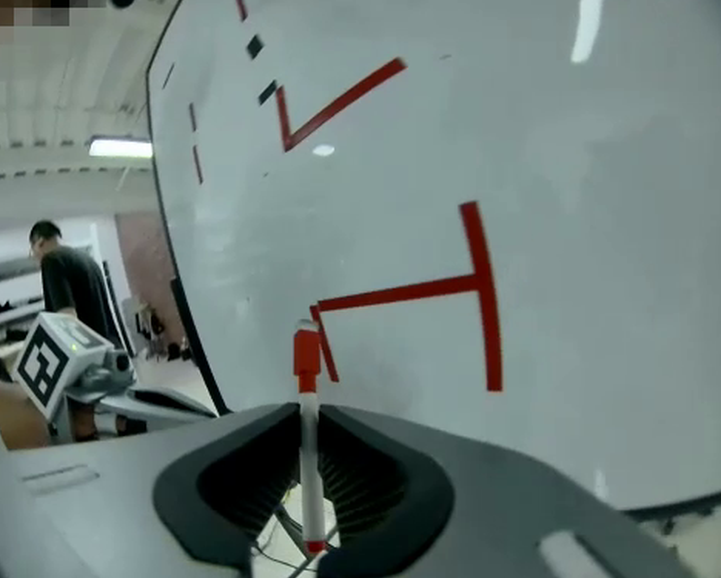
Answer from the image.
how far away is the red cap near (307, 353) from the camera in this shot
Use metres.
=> 0.122 metres
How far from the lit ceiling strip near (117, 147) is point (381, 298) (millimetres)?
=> 2241 millimetres
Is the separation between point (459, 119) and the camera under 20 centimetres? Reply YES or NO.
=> YES
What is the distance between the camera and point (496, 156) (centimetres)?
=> 11.4 centimetres
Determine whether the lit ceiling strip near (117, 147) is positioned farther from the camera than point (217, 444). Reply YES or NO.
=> YES
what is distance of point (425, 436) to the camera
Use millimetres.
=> 76 millimetres
